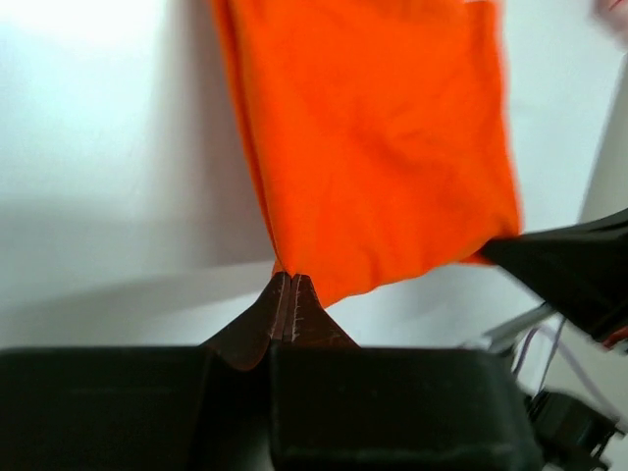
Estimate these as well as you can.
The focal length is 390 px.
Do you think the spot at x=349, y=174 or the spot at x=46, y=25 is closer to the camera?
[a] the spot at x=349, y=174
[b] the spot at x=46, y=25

b

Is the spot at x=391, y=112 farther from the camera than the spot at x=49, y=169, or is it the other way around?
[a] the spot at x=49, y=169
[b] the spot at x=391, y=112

b

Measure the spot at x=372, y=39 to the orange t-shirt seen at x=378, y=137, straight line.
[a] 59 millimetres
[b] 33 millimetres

a

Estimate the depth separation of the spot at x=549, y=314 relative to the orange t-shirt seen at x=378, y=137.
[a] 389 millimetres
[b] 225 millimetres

a

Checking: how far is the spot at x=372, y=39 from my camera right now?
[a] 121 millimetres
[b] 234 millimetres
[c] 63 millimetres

b

